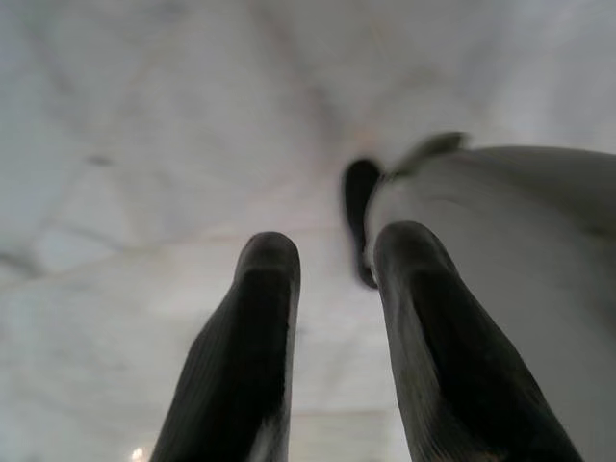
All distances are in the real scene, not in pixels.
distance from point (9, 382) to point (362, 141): 31.8 inches
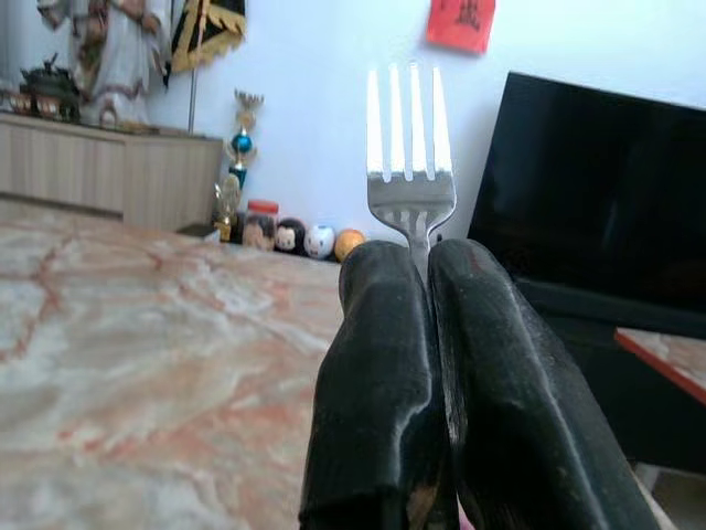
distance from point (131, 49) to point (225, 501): 49.2 inches
